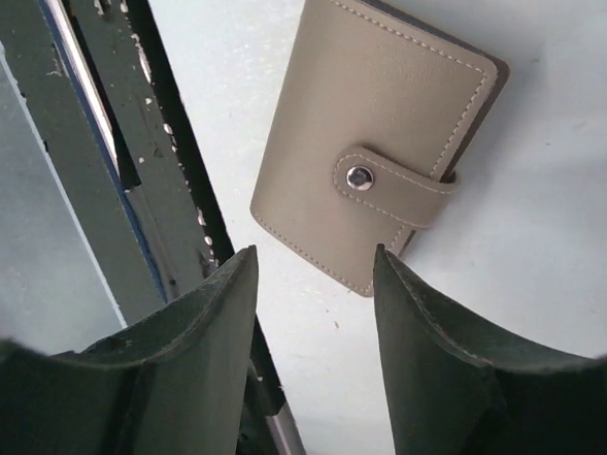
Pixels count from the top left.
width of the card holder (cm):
8
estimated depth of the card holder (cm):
15
